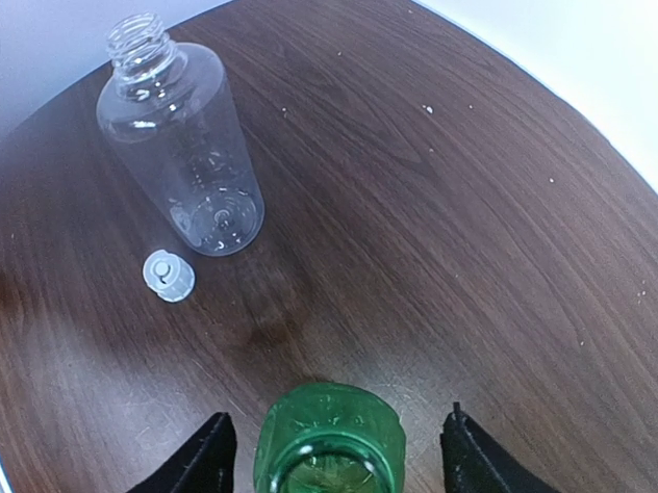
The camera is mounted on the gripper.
[request] Need depth of pixel <134, 457> from the camera. I need it in inches. Roughly is fine. Leave out the unit.
[reply] 8
[request] Camera distance of pixel <631, 331>? I need it in inches. Roughly is fine. Leave out the unit.
[reply] 9
[request] Can you tell how far pixel <355, 36> is from the camera? I need it in inches. Roughly is fine. Leave out the unit.
[reply] 15
